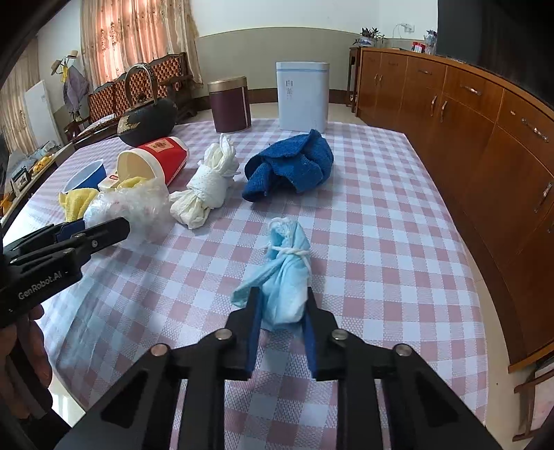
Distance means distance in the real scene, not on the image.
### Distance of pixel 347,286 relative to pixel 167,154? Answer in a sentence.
The vector from pixel 167,154 to pixel 347,286 has a length of 22.9 cm.

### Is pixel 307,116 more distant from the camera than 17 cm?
yes

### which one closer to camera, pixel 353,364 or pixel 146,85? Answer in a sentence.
The nearer to the camera, of pixel 353,364 and pixel 146,85, is pixel 353,364.

